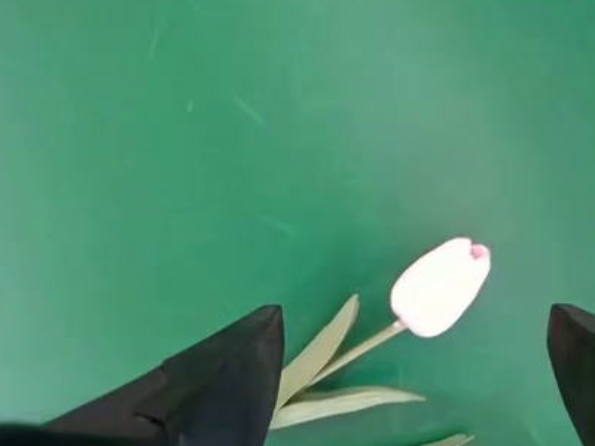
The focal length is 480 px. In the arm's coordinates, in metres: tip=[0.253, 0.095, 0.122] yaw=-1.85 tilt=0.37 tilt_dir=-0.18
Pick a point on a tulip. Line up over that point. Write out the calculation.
Tulip: at (439, 286)
Going straight down, the gripper lands at: (403, 287)
Error right in the image ≈ 0.016 m
Error up in the image ≈ 0.001 m
Image right, in the arm's axes = (cos(yaw), sin(yaw)) = (cos(-1.85), sin(-1.85)) = (-0.276, -0.961)
Image up, in the arm's axes = (-sin(yaw), cos(yaw)) = (0.961, -0.276)
Move = error right × image right + error up × image up = 0.016 × (-0.276, -0.961) + 0.001 × (0.961, -0.276) = (-0.003, -0.016) m
Target = tip + move = (0.253, 0.095) + (-0.003, -0.016) = (0.250, 0.079) m
Length of the move = √((-0.003)² + (-0.016)²) = 0.016 m
Lined up before moving (within 0.02 m)? 0.016 < 0.02, so yes
